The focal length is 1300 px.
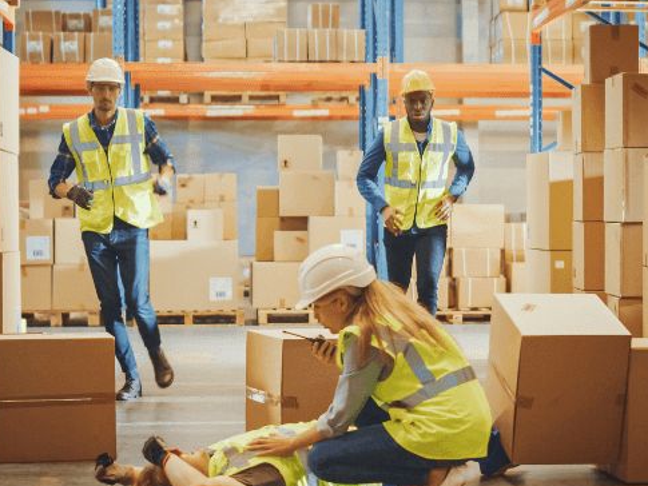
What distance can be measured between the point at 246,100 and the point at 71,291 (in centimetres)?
422

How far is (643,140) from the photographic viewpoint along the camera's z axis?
8.30 metres

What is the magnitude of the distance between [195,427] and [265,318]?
265 inches

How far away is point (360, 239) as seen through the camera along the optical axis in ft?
44.2

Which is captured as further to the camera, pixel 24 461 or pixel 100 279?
pixel 100 279

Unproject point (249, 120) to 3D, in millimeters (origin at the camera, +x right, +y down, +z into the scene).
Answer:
(-1046, -1713, 18375)

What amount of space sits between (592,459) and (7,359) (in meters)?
2.62

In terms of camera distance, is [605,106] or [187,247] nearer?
[605,106]

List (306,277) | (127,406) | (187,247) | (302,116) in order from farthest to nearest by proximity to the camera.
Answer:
(302,116) > (187,247) > (127,406) > (306,277)

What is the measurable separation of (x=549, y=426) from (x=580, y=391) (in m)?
0.20

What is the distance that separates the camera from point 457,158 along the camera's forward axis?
789 cm

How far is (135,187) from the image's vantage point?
25.3 feet

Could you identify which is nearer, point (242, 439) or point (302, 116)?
point (242, 439)

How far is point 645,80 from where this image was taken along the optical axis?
327 inches

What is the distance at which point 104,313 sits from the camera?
7.65m

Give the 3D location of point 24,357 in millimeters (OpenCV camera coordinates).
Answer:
(-1340, 513, 5898)

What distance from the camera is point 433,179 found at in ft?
25.5

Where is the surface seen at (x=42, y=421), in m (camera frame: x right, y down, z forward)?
(-1.28, 0.81, 5.98)

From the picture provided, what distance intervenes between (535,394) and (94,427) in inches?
80.2

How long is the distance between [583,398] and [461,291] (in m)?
8.22

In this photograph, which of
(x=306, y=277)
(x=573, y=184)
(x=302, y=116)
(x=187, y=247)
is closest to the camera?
(x=306, y=277)

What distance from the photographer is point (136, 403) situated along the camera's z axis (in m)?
7.78

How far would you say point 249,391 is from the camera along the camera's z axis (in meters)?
6.35
